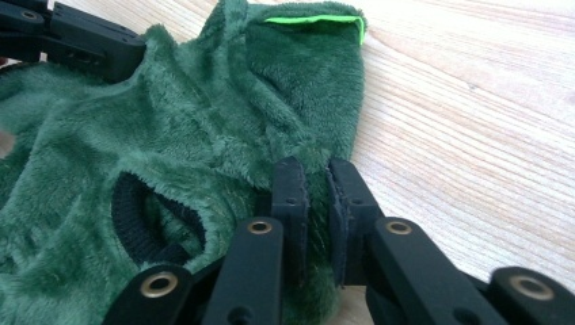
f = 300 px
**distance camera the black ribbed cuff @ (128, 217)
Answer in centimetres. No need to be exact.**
9 centimetres

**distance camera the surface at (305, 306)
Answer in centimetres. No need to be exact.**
8 centimetres

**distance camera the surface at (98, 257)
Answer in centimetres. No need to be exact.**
8 centimetres

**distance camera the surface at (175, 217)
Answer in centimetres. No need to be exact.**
9 centimetres

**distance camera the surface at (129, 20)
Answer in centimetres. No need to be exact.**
19 centimetres

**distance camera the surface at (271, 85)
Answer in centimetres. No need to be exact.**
11 centimetres

